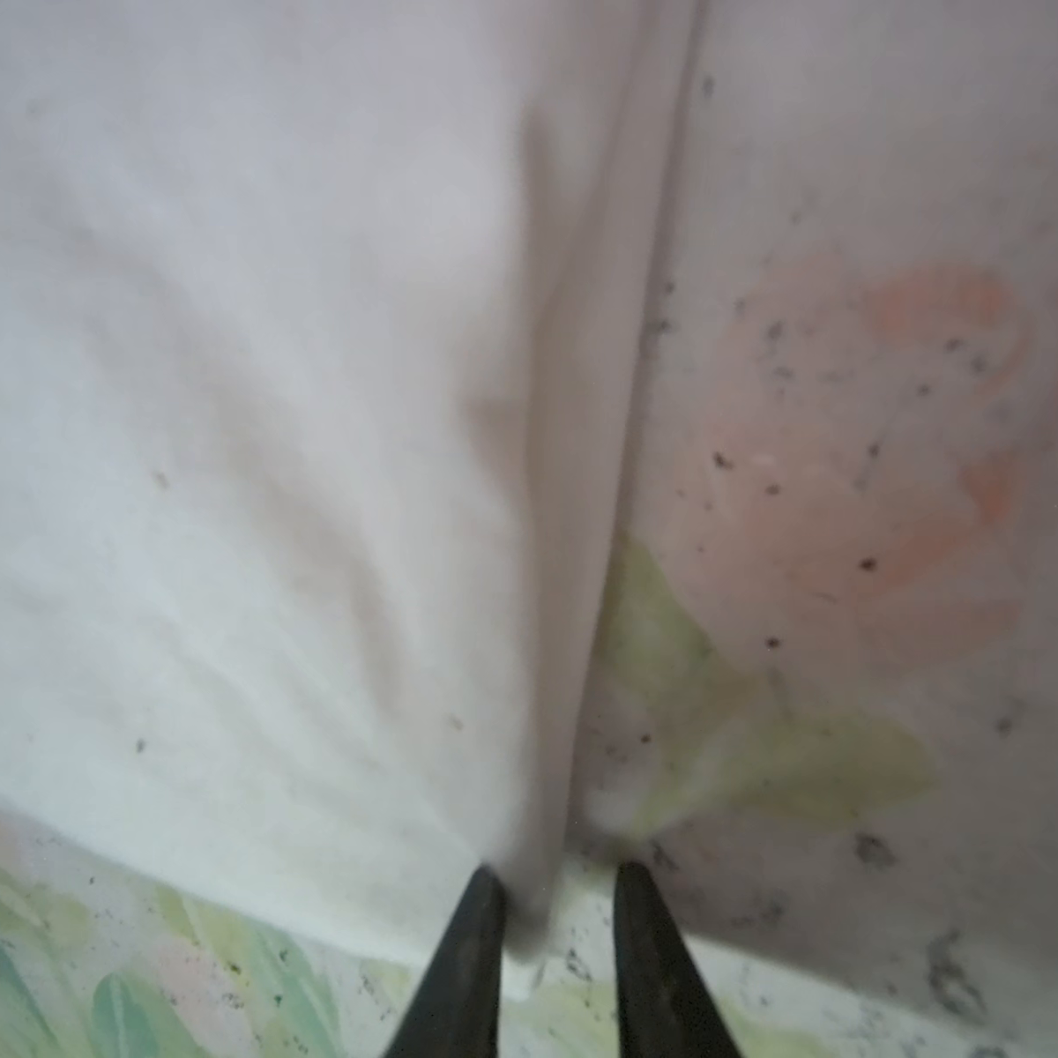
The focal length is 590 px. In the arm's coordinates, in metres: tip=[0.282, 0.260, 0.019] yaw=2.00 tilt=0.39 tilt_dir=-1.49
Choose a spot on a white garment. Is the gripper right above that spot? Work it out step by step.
White garment: pixel (190, 288)
Spot straight below the gripper: (565, 872)
Error right in the picture ≈ -0.042 m
Error up in the picture ≈ 0.084 m
Picture right, in the arm's axes = (cos(yaw), sin(yaw)) = (cos(2.00), sin(2.00)) = (-0.416, 0.909)
Picture up, in the arm's axes = (-sin(yaw), cos(yaw)) = (-0.909, -0.416)
Move = error right × picture right + error up × picture up = -0.042 × (-0.416, 0.909) + 0.084 × (-0.909, -0.416) = (-0.059, -0.073) m
Target = tip + move = (0.282, 0.260) + (-0.059, -0.073) = (0.223, 0.187) m
Distance to move = √((-0.059)² + (-0.073)²) = 0.094 m
Lined up (within 0.02 m)? 0.094 ≥ 0.02, so no
